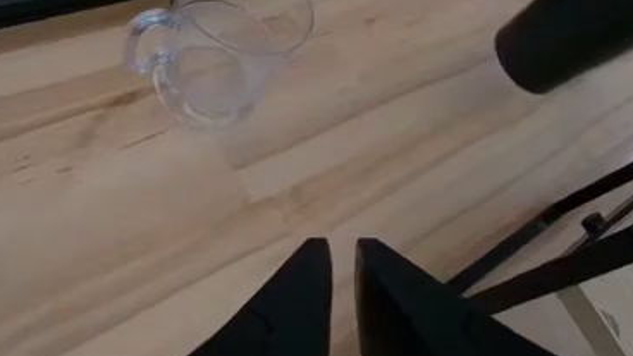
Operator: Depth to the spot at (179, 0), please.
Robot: 27.4 cm
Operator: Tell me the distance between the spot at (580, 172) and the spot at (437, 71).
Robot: 14.3 cm
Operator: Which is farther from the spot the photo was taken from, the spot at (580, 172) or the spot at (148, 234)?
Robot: The spot at (580, 172)
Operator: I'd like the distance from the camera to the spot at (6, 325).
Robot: 24.8 cm
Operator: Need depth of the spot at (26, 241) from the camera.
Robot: 26.6 cm
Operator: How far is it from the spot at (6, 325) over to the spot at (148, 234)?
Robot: 7.9 cm
